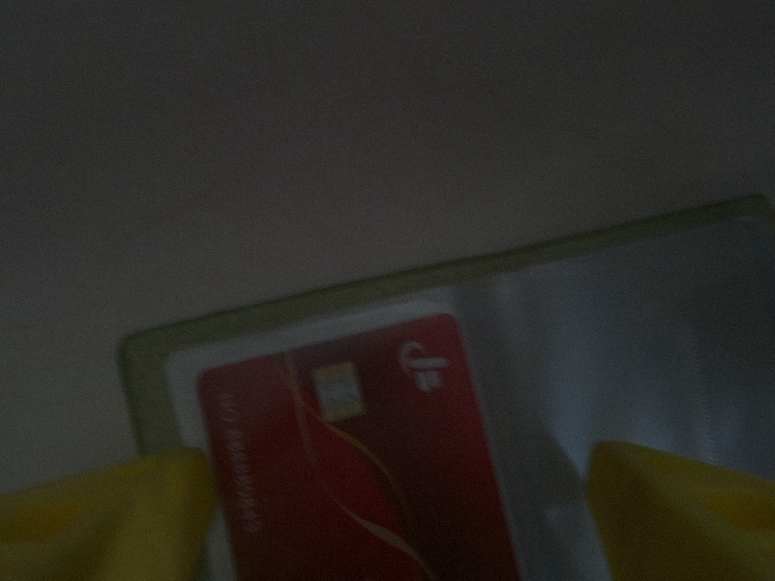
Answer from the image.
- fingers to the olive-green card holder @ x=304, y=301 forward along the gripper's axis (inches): 1
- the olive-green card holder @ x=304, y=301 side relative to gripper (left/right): left
